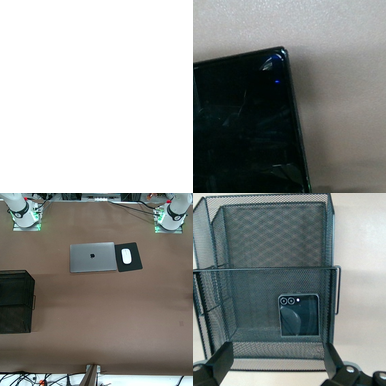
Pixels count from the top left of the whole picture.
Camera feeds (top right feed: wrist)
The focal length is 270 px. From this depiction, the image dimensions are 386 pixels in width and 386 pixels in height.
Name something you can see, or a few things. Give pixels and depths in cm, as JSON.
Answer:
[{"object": "table", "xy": [379, 40], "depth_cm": 13.9}, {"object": "slab phone", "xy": [239, 155], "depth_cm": 12.9}]

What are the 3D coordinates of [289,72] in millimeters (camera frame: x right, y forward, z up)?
(0, 122, 11)

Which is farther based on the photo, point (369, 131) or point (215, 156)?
point (369, 131)

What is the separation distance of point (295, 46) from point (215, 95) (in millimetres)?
48

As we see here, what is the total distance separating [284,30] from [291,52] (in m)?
0.012

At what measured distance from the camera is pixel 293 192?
0.438 ft

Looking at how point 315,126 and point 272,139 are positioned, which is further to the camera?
point 315,126

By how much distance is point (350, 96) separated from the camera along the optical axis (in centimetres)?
14.5

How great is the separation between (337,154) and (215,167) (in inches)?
2.67

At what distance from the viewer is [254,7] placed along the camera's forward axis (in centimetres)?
13.2

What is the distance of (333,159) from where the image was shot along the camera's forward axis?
0.500 ft

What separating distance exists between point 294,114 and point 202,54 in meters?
0.057

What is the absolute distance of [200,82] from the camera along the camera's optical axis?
12.2 cm

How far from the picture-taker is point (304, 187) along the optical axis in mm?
133

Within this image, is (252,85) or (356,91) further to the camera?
(356,91)

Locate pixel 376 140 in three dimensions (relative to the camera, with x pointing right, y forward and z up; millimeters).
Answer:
(48, 151, -25)

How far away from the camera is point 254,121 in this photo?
0.125m

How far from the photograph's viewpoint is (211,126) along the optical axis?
0.413 ft
